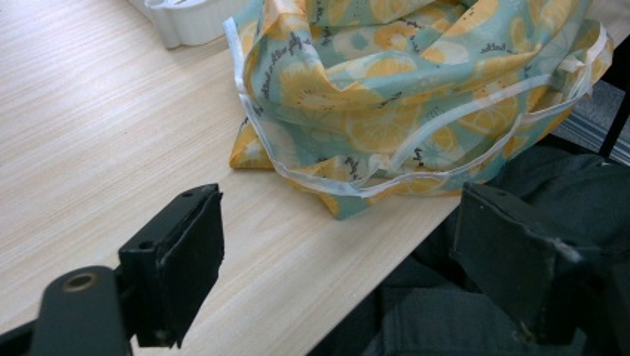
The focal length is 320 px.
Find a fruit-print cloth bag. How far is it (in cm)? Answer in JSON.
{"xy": [401, 92], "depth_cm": 13.9}
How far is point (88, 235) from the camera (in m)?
0.181
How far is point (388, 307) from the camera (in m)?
0.209
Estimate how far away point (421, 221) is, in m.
0.194
